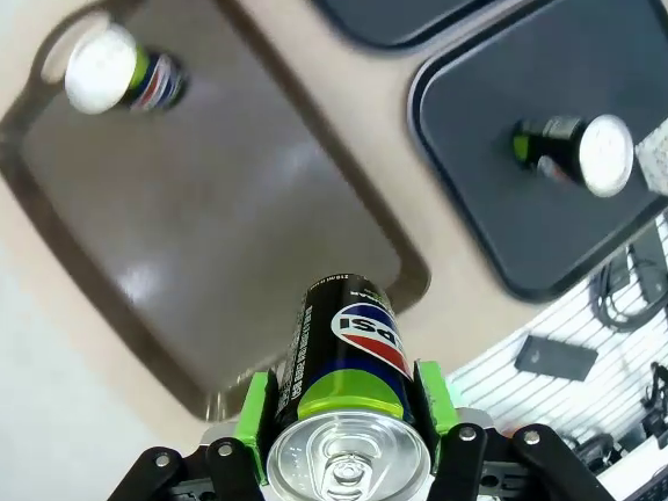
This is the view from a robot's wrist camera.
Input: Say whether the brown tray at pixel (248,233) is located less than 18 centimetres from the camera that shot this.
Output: no
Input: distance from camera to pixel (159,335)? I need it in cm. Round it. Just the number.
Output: 41
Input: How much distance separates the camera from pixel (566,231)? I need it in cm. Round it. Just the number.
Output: 38
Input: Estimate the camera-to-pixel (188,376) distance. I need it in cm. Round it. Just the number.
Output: 42
